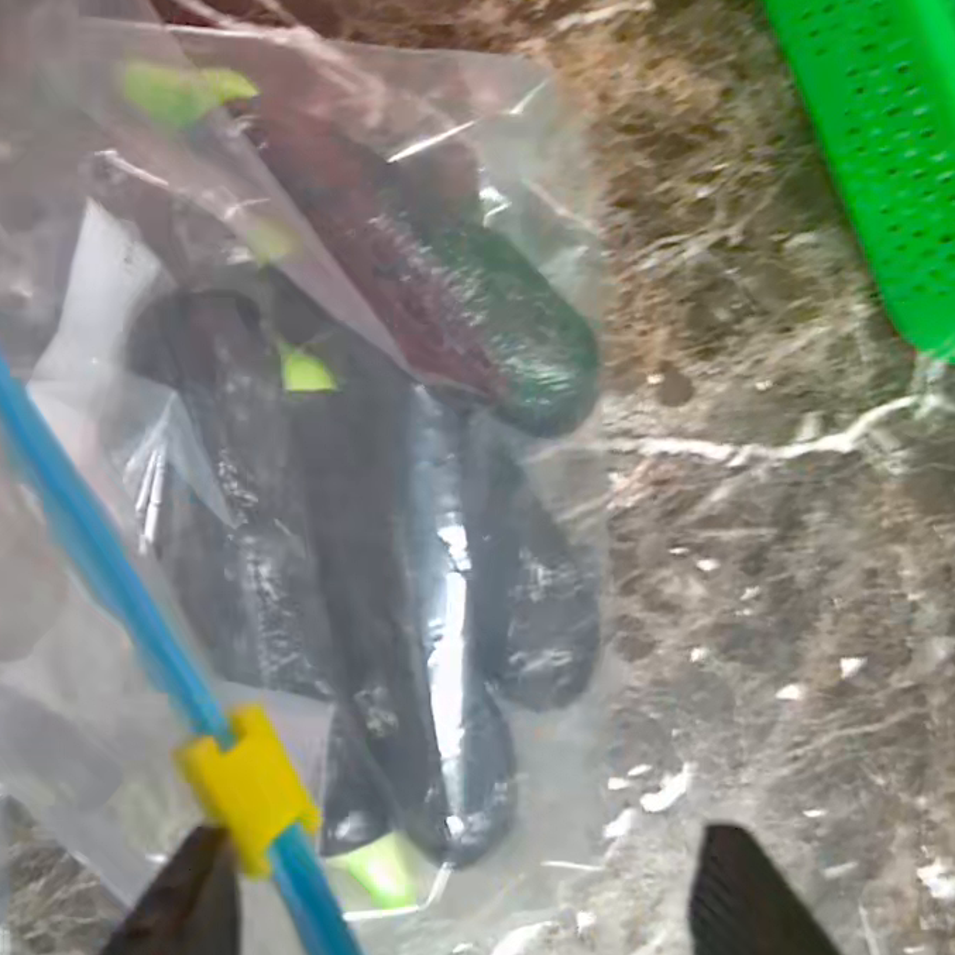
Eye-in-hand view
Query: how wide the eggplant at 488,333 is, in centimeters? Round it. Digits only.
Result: 4
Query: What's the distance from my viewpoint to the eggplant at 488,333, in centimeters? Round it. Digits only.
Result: 32
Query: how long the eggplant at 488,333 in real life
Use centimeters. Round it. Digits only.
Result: 14
